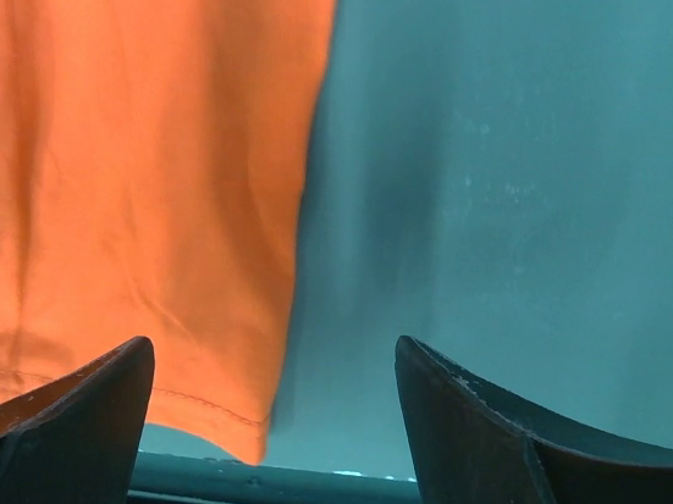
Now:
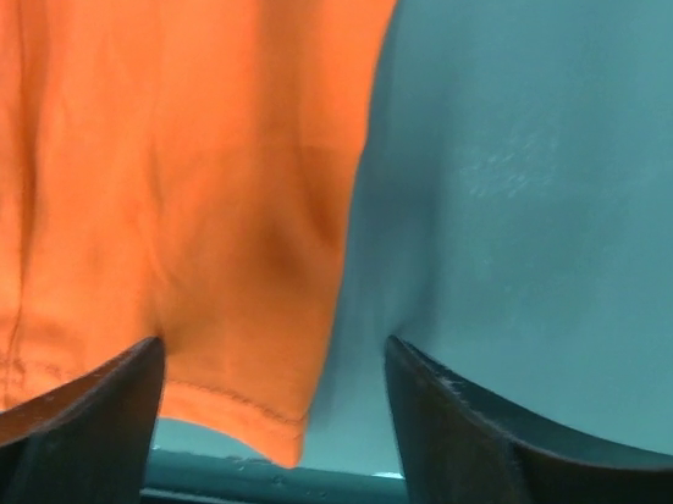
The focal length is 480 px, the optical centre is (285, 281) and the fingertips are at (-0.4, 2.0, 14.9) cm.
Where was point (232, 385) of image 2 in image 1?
[202, 392]
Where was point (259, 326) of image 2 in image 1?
[223, 340]
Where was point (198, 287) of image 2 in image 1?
[168, 308]
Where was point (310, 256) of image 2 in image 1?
[265, 280]
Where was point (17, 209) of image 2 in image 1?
[15, 241]
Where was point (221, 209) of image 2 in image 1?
[185, 240]
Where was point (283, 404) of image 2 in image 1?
[247, 407]
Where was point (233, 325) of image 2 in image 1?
[200, 340]
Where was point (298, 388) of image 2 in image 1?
[258, 393]
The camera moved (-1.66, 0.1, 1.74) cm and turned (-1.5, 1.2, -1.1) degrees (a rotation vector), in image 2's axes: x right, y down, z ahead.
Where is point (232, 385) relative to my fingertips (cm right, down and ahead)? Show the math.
Match in image 1: (202, 392)
Lens distortion: small
Without the rotation = (202, 392) rotated by (1.5, -1.2, 1.1) degrees = (190, 378)
Disparity in x = 190 − 232 = -42 px
Pixels from centre = 190 − 285 = -95 px
Depth = (focal length × move right − pixels from centre × move ahead) / disparity = (480 × (-1.66) − (-95) × 1.74) / (-42) = (-796.8 − (-165.3)) / (-42) = -631.5 / (-42) = 15.0 cm
Right of the camera = (x − centre x) × depth / focal length = (232 − 285) × 15.0 / 480 = -1.7 cm
Down from the camera = (y − centre y) × depth / focal length = (385 − 281) × 15.0 / 480 = 3.2 cm
From the fingertips = (right, down, depth) − fingertips = (-1.7, 3.2, 15.0) − (-0.4, 2.0, 14.9) = (-1.3, 1.2, 0.1) cm
Would the fingertips close on that exact spot? yes
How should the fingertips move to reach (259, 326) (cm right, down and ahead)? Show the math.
Match in image 1: (223, 340)
Lens distortion: small
Without the rotation = (223, 340) rotated by (1.5, -1.2, 1.1) degrees = (212, 326)
Disparity in x = 212 − 259 = -47 px
Pixels from centre = 212 − 285 = -73 px
Depth = (focal length × move right − pixels from centre × move ahead) / disparity = (480 × (-1.66) − (-73) × 1.74) / (-47) = (-796.8 − (-127.02)) / (-47) = -669.78 / (-47) = 14.3 cm
Right of the camera = (x − centre x) × depth / focal length = (259 − 285) × 14.3 / 480 = -0.8 cm
Down from the camera = (y − centre y) × depth / focal length = (326 − 281) × 14.3 / 480 = 1.3 cm
From the fingertips = (right, down, depth) − fingertips = (-0.8, 1.3, 14.3) − (-0.4, 2.0, 14.9) = (-0.4, -0.7, -0.6) cm
Would the fingertips close on that exact spot? yes
